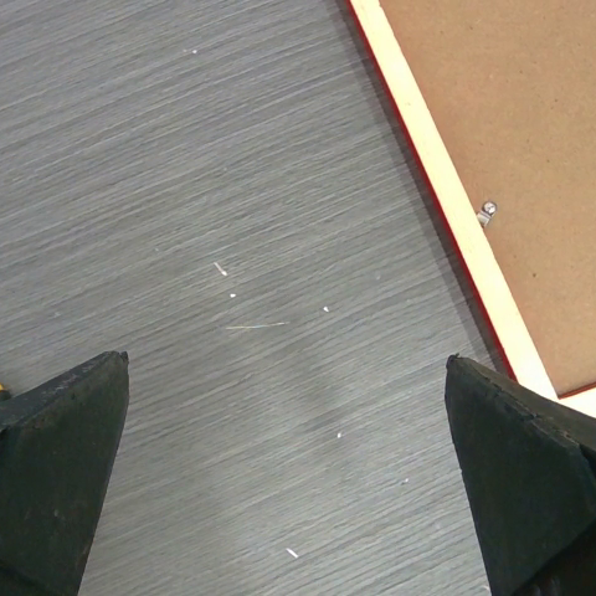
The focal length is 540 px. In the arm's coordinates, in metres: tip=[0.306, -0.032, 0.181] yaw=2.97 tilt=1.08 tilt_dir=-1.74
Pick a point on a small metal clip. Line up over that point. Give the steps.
Small metal clip: at (489, 207)
Spot straight below the gripper: (292, 390)
Gap right in the image: about 0.120 m
Gap up in the image: about 0.109 m
Image right, in the arm's axes = (cos(yaw), sin(yaw)) = (cos(2.97), sin(2.97)) = (-0.985, 0.171)
Image up, in the arm's axes = (-sin(yaw), cos(yaw)) = (-0.171, -0.985)
Move = gap right * image right + gap up * image up = 0.120 * (-0.985, 0.171) + 0.109 * (-0.171, -0.985) = (-0.137, -0.087) m
Target = tip + move = (0.306, -0.032) + (-0.137, -0.087) = (0.169, -0.119) m
Distance to move = sqrt((-0.137)^2 + (-0.087)^2) = 0.162 m
Lined up already (within 0.02 m)? 0.162 >= 0.02, so no
